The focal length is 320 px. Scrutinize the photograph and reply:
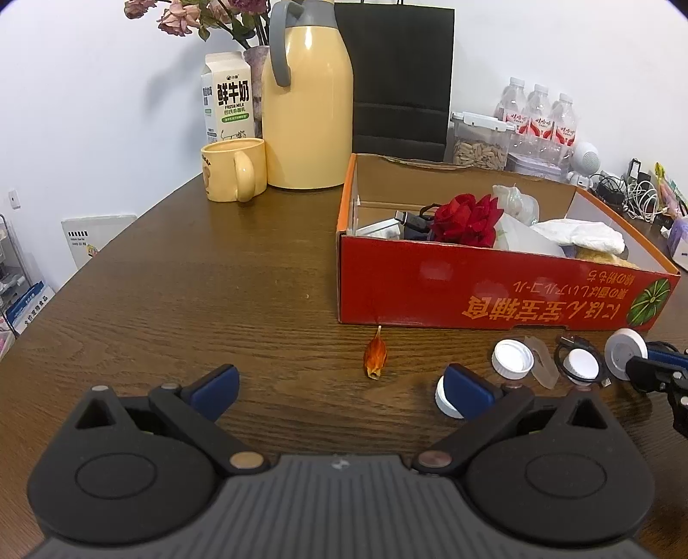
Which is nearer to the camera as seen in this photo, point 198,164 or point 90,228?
point 198,164

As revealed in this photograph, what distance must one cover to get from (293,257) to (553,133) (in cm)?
61.0

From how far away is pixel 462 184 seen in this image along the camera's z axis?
371 mm

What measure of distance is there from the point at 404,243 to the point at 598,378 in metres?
0.17

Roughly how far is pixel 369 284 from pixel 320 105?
31.2 cm

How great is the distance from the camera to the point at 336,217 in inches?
14.83

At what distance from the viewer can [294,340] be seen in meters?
0.21

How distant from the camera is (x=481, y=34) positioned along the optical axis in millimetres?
458

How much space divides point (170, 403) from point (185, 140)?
2.542 feet

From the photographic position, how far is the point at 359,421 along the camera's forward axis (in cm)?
16.5

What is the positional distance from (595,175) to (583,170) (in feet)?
0.15

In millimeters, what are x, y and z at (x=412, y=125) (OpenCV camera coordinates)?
(124, -285, 504)

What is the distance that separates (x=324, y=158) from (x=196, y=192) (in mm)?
212

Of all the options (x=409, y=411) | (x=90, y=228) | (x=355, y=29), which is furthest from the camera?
(x=90, y=228)

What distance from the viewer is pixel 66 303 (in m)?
0.24

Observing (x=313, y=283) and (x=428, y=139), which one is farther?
(x=428, y=139)

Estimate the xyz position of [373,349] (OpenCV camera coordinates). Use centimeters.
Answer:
(1.9, 3.8, 19.4)

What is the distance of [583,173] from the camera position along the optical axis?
0.54 meters

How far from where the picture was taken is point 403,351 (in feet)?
0.68

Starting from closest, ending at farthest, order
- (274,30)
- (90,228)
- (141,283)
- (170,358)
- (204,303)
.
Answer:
(170,358) < (204,303) < (141,283) < (274,30) < (90,228)

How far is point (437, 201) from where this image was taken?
0.39 m

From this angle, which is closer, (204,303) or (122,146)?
(204,303)

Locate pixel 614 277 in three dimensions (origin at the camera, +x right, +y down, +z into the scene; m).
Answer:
(0.206, -0.008, 0.178)
